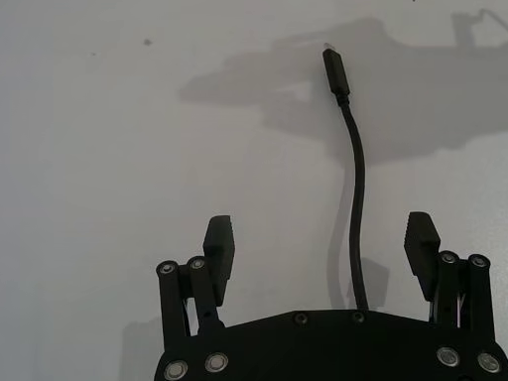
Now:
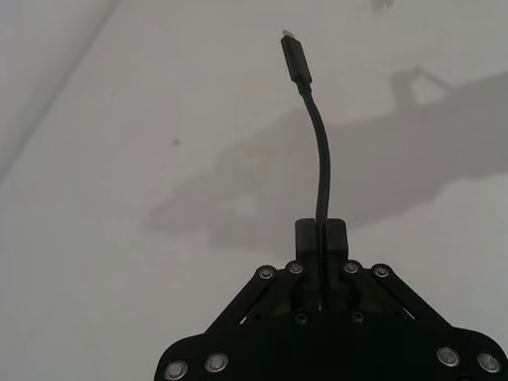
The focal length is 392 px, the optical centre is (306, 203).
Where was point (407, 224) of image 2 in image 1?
[394, 185]
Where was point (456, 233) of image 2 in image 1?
[441, 204]
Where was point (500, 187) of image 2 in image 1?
[489, 170]
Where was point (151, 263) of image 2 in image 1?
[106, 167]
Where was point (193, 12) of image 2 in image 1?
out of view
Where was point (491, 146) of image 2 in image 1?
[487, 130]
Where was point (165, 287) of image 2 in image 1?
[119, 195]
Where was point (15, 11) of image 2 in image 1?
out of view
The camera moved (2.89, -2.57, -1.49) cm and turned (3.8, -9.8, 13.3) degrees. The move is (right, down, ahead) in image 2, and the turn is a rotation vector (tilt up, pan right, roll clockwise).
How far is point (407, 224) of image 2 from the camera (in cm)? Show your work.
Match in image 1: (394, 185)
Lens distortion: small
Corrected for the turn = (394, 185) rotated by (-3.8, 9.8, -13.3) degrees = (463, 182)
Disparity in x = 463 - 407 = 56 px
Pixels from centre = 463 - 306 = 157 px
Depth = (focal length * move right - pixels from centre * move ahead) / disparity = (392 * 2.89 - 157 * (-1.49)) / 56 = (1132.88 - (-233.93)) / 56 = 1366.81 / 56 = 24.4 cm
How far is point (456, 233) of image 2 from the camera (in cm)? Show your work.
Match in image 1: (441, 204)
Lens distortion: small
Corrected for the turn = (441, 204) rotated by (-3.8, 9.8, -13.3) degrees = (520, 189)
Disparity in x = 520 - 456 = 64 px
Pixels from centre = 520 - 306 = 214 px
Depth = (focal length * move right - pixels from centre * move ahead) / disparity = (392 * 2.89 - 214 * (-1.49)) / 64 = (1132.88 - (-318.86)) / 64 = 1451.74 / 64 = 22.7 cm
